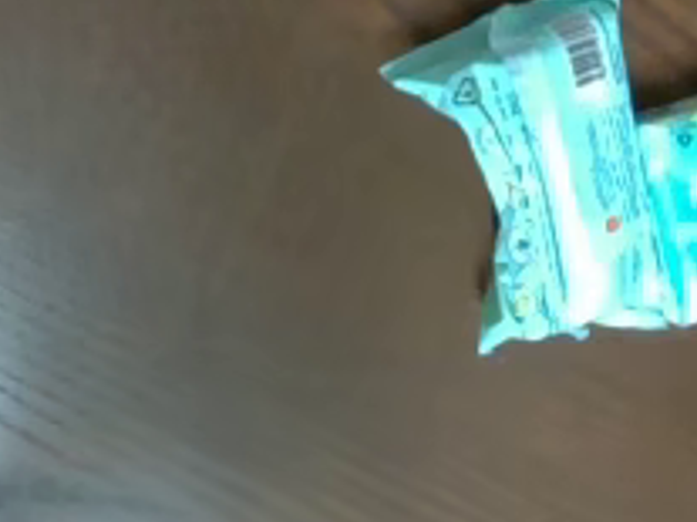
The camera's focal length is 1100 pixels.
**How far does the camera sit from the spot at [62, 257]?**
36.1 centimeters

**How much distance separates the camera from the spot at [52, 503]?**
37.5 centimeters

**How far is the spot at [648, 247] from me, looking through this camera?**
37.3 centimeters

